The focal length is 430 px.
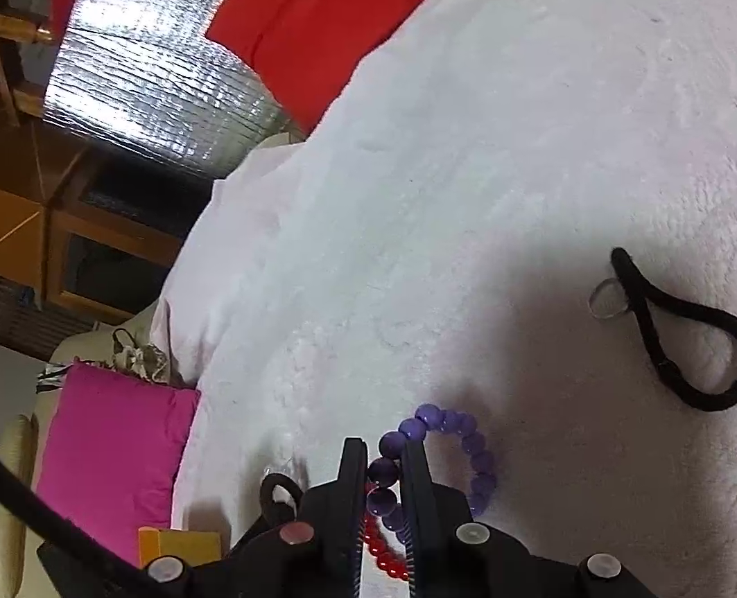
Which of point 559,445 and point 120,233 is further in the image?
point 120,233

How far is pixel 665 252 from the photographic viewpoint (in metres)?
0.127

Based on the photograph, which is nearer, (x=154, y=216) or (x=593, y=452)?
(x=593, y=452)

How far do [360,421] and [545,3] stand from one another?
0.315 metres

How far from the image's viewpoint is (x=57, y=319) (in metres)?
3.916

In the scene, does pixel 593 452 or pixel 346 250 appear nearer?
pixel 593 452

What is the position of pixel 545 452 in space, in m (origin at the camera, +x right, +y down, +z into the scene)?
(0.065, 0.056, 0.139)

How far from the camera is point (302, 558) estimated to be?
0.068m

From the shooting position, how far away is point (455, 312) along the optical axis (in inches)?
8.08

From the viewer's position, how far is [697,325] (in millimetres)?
110

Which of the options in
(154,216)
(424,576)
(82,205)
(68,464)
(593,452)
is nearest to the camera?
(424,576)

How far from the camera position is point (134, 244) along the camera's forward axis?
3.095 ft

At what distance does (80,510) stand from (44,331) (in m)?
4.496

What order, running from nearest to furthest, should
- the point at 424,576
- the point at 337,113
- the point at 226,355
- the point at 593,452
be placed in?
the point at 424,576
the point at 593,452
the point at 337,113
the point at 226,355

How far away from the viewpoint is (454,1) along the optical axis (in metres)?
0.367

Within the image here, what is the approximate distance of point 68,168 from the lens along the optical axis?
2.819 feet

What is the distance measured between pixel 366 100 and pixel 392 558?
430 millimetres

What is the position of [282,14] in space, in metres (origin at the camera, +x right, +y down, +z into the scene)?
(-0.153, -0.509, 0.621)

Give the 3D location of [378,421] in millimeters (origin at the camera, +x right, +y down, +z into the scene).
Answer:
(5, 67, 224)

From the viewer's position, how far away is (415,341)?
0.732 feet

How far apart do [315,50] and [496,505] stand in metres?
0.697

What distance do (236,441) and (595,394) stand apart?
373 millimetres

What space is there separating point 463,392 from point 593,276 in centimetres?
7.6
